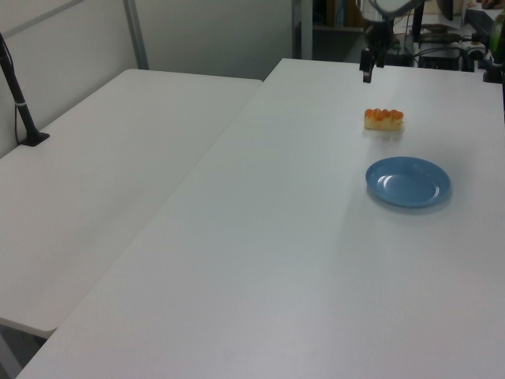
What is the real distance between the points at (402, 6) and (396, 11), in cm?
1.8
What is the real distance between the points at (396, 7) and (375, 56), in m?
0.232
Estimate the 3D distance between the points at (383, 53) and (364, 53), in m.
0.124
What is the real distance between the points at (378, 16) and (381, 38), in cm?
6.0
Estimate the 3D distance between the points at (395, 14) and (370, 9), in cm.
12.9
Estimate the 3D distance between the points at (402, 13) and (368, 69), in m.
0.207
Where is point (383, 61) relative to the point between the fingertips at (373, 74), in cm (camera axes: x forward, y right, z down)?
1.0, 2.9, -3.7
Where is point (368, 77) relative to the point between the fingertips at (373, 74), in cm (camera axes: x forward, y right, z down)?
-4.6, -2.4, 1.9
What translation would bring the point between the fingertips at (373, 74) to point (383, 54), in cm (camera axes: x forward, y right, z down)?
-0.2, 2.6, -5.4
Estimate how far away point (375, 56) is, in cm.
125.0
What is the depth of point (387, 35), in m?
1.213
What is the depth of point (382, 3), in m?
1.046
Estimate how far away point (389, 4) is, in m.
1.035
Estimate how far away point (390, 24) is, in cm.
119.9
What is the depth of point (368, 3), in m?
1.165
